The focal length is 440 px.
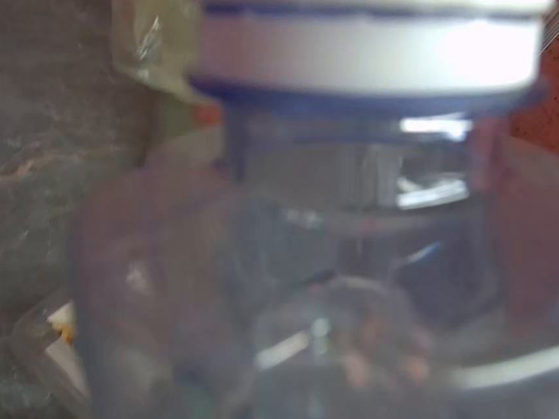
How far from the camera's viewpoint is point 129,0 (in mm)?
268

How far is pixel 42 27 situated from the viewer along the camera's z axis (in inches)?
21.10

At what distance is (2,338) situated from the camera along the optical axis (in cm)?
36.0

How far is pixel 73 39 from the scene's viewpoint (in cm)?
54.4

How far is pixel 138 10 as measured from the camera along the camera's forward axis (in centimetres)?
26.3

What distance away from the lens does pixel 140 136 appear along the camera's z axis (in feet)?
1.65

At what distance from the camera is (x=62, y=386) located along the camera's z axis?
0.33 m

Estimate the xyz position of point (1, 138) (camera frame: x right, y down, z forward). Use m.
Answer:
(-0.247, -0.062, 0.446)

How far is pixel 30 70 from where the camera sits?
19.60 inches

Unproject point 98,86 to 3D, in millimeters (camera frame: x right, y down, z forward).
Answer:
(-194, -129, 521)

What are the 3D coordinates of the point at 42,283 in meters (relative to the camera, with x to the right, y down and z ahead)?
(-0.183, 0.054, 0.389)

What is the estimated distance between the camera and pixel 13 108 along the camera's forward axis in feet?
1.53
